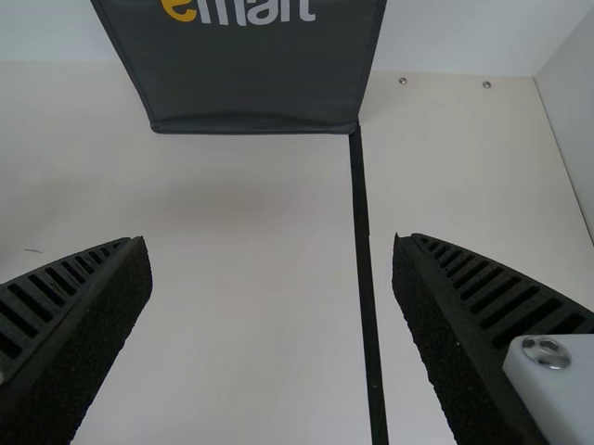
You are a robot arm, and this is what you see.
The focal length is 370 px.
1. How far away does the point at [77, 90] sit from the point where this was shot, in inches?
21.7
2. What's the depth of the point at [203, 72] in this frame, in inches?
16.8
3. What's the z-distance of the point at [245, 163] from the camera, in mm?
510
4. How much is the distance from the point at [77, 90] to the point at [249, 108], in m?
0.285
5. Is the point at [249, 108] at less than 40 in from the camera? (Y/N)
Y
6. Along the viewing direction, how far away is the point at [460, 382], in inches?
2.8
